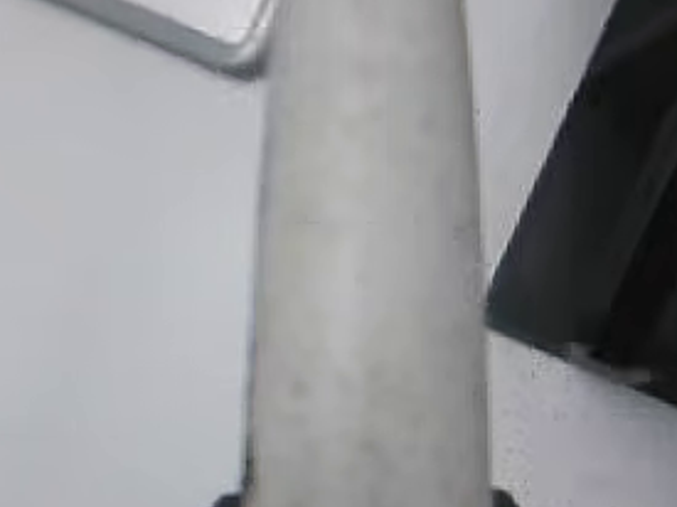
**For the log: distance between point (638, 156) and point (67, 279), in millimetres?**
178 millimetres.

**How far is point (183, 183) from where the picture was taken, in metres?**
0.378 metres.

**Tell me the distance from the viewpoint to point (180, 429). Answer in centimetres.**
36.8 centimetres.

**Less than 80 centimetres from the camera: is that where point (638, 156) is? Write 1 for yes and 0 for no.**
1

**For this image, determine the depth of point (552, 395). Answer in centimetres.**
34.8 centimetres.

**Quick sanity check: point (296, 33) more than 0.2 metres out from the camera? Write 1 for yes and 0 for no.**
0

